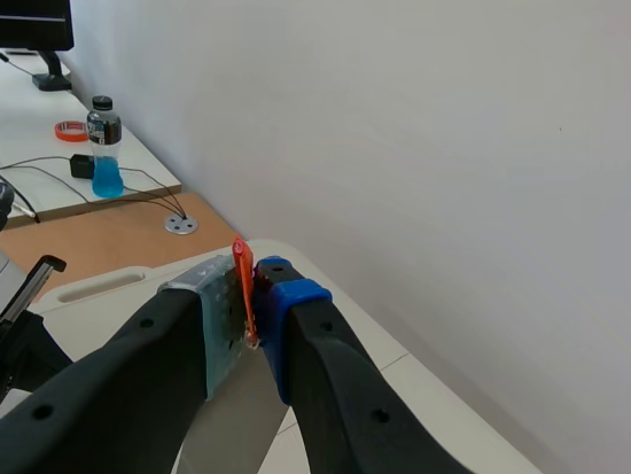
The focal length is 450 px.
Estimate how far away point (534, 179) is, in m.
0.51
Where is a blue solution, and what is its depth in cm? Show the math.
Location: (107, 175)
Edges: (107, 157), (107, 196)
Size in pixels = 196 − 157 = 39 px
True size ≈ 8.8 cm
Depth = focal length × true size / size in pixels = 450 × 8.8 / 39 = 101.5 cm
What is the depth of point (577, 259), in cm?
49.9
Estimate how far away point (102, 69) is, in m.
1.35
